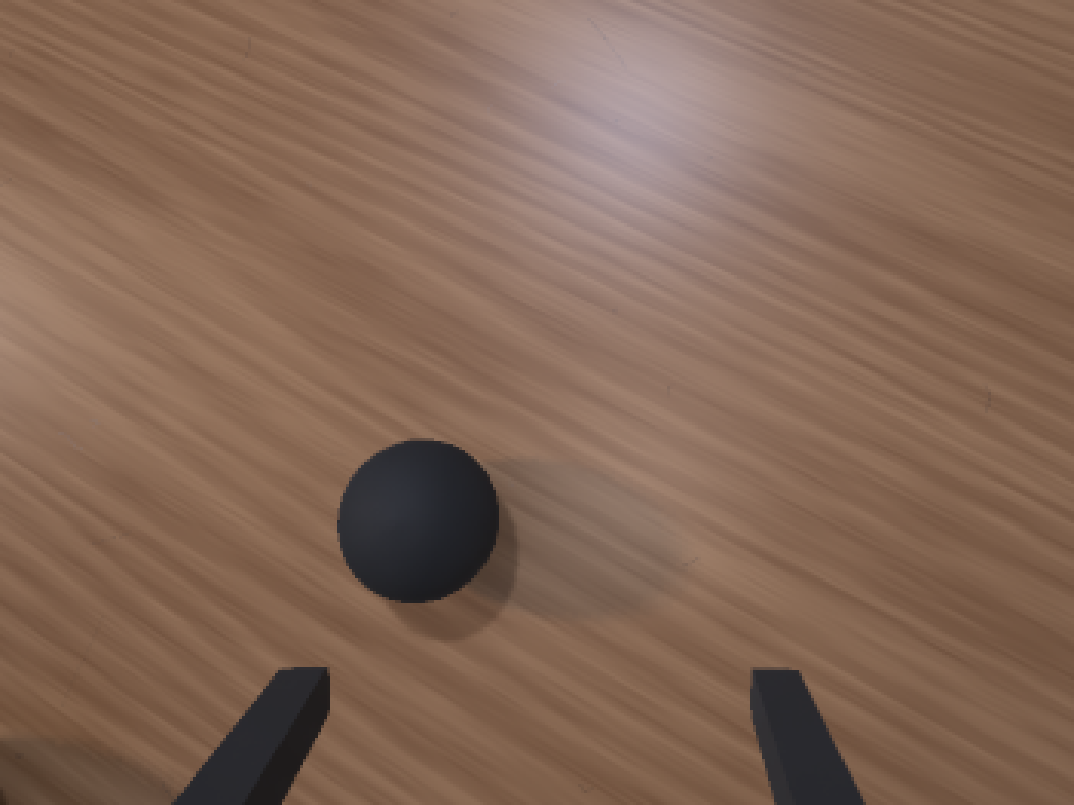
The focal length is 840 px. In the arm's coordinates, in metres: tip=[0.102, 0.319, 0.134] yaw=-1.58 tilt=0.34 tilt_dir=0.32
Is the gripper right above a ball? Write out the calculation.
Ball: pixel (417, 521)
Spot straight below the gripper: (618, 584)
Gap right in the image ≈ -0.045 m
Gap up in the image ≈ 0.019 m
Image right, in the arm's axes = (cos(yaw), sin(yaw)) = (cos(-1.58), sin(-1.58)) = (-0.009, -1.000)
Image up, in the arm's axes = (-sin(yaw), cos(yaw)) = (1.000, -0.009)
Move = gap right × image right + gap up × image up = -0.045 × (-0.009, -1.000) + 0.019 × (1.000, -0.009) = (0.019, 0.045) m
New position = tip + move = (0.102, 0.319) + (0.019, 0.045) = (0.121, 0.364) m
Distance to move = √(0.019² + 0.045²) = 0.049 m
Lined up (within 0.02 m)? 0.049 ≥ 0.02, so no
